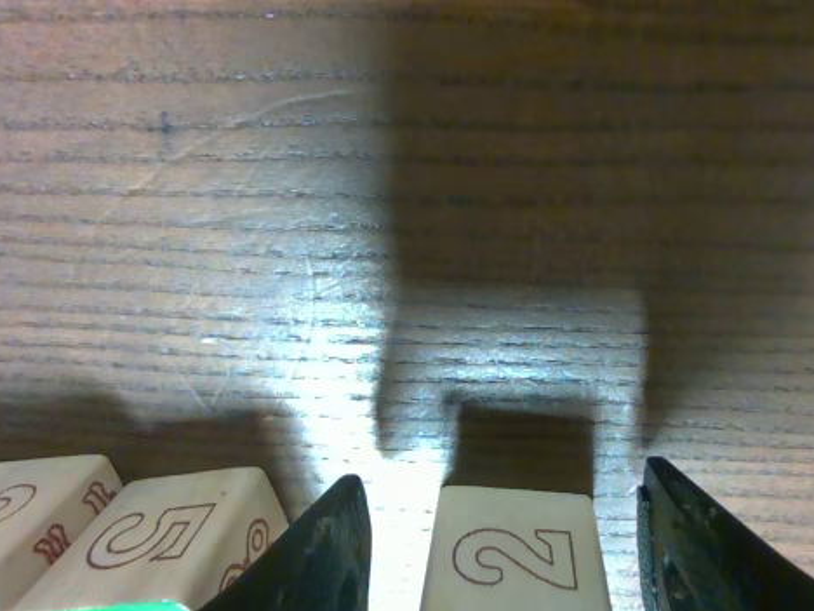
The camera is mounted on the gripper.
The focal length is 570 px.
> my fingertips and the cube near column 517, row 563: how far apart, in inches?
0.4 in.
